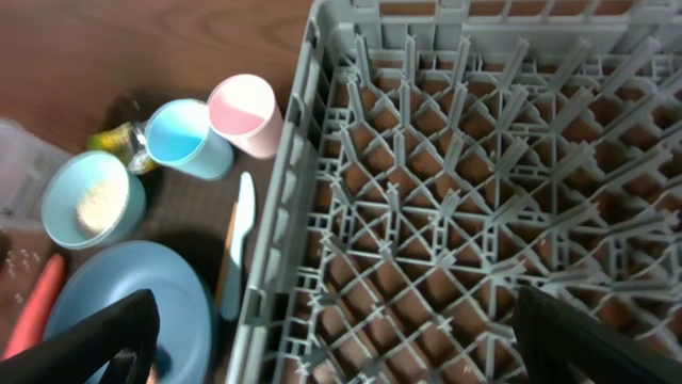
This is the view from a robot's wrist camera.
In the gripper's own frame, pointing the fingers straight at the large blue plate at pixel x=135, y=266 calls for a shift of 23.8 cm to the left and 17.7 cm down.
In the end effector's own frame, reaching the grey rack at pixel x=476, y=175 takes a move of 15.2 cm to the right, 7.3 cm down and 28.3 cm forward.
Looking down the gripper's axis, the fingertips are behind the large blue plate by 25.5 cm.
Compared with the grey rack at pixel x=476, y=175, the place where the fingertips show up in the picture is lower.
